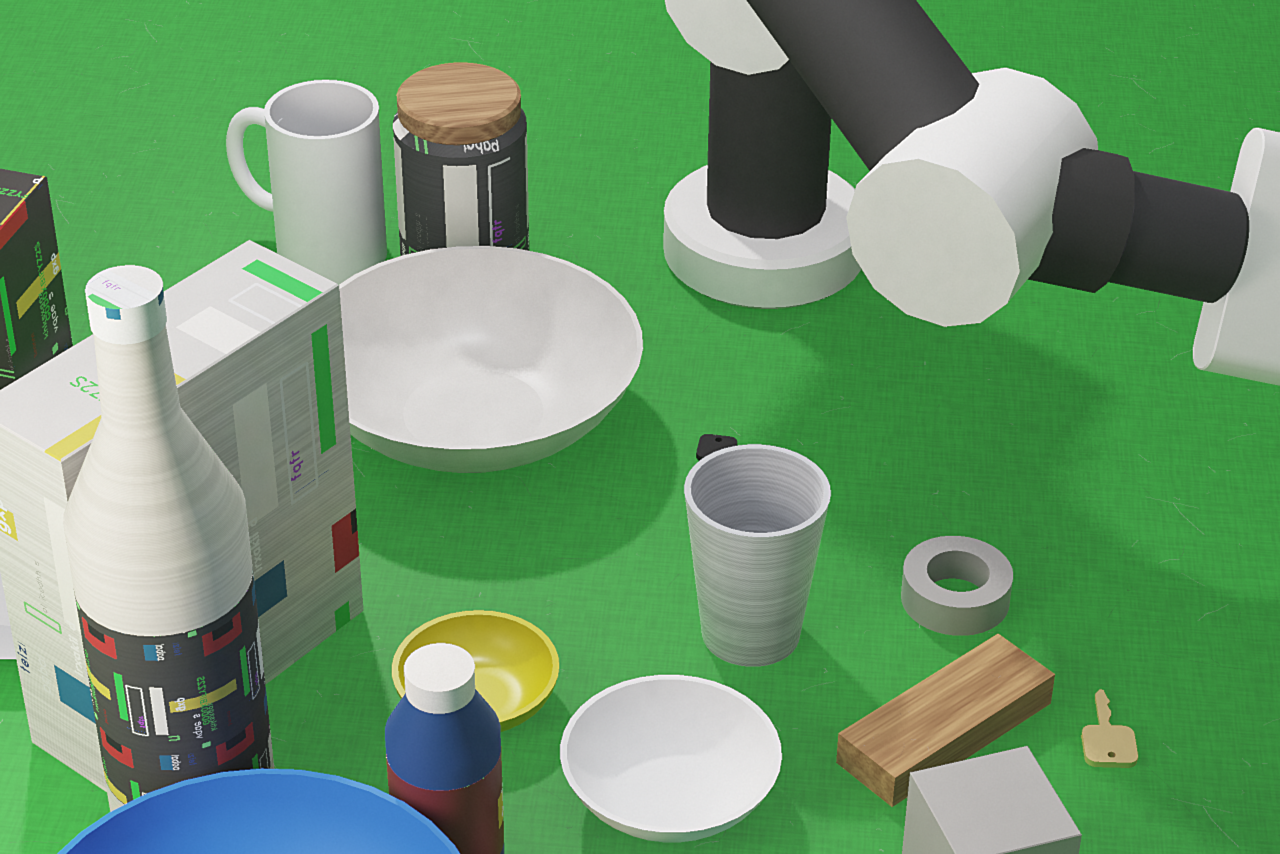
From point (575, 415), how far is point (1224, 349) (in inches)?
13.91

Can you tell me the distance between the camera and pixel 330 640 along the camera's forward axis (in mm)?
1320

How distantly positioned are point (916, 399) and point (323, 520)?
376 millimetres

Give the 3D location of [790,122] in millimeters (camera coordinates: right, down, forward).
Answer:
(86, -173, 1498)

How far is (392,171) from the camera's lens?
166.5cm

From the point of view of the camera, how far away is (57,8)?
71.94 inches

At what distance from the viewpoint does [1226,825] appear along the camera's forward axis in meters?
1.23

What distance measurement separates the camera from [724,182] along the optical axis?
60.45 inches

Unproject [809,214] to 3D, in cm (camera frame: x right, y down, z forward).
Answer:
(10.0, -12.5, 154.7)

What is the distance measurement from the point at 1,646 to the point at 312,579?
15.7 centimetres

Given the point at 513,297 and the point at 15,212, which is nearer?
the point at 15,212

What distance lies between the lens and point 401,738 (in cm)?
113.6

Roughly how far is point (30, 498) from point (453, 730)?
8.25 inches

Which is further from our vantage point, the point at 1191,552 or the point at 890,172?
the point at 1191,552

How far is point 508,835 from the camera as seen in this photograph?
1216 millimetres

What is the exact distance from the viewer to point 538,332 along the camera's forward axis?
1.50 metres

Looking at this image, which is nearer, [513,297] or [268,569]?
[268,569]
